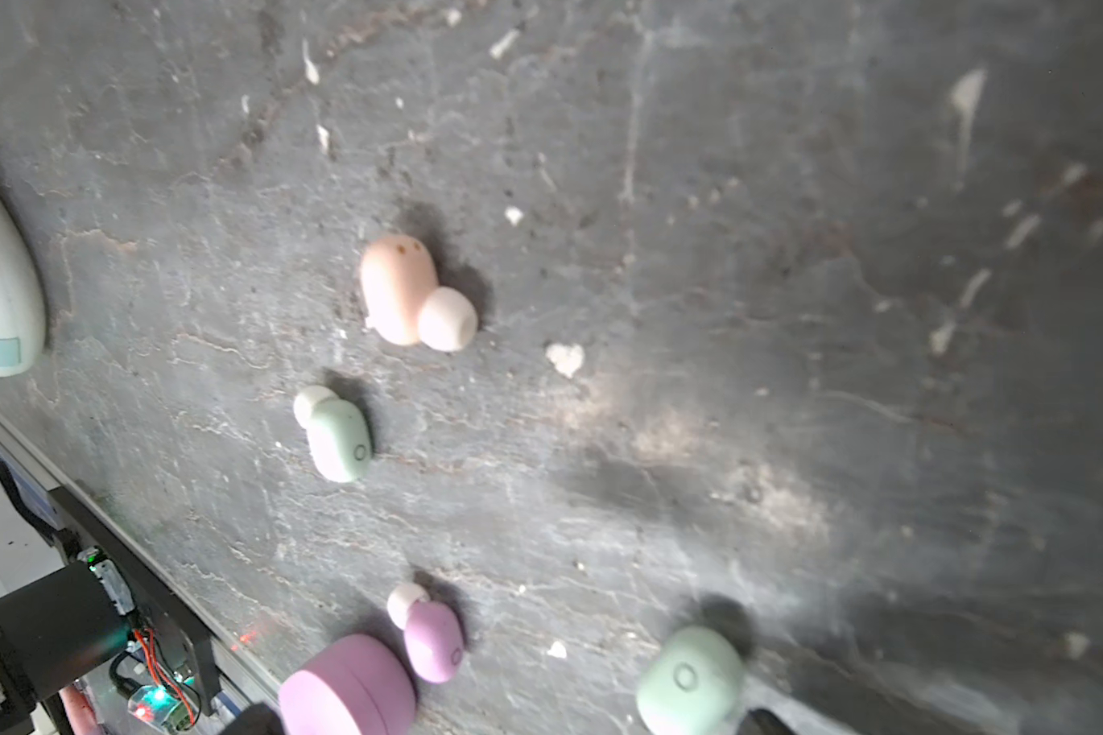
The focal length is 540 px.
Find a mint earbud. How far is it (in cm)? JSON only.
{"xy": [340, 440], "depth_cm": 14.3}
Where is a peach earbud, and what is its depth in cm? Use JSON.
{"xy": [395, 286], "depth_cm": 10.9}
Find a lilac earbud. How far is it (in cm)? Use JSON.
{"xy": [434, 641], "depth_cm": 14.8}
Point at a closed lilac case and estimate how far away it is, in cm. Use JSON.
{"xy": [344, 709], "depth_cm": 16.6}
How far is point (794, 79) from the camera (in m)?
0.072
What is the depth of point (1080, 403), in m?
0.066
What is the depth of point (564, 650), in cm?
13.6
